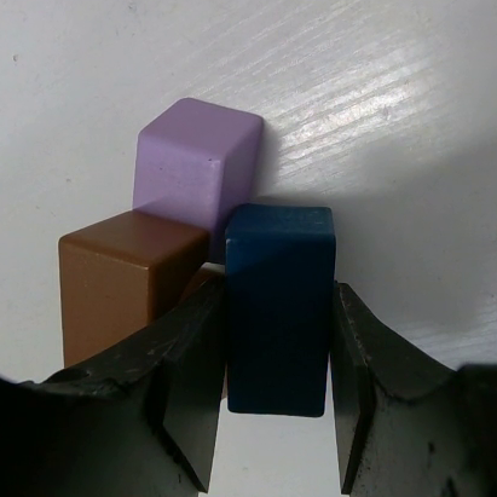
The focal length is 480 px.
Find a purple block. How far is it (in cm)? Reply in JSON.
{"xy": [195, 167], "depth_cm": 13.7}
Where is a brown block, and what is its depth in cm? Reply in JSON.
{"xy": [122, 288], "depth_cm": 12.1}
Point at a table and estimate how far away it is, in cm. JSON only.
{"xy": [491, 125], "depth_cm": 13.1}
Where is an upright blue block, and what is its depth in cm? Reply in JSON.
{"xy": [279, 270], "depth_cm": 12.8}
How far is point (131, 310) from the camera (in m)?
0.12
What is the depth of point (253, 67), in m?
0.15
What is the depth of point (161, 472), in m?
0.08
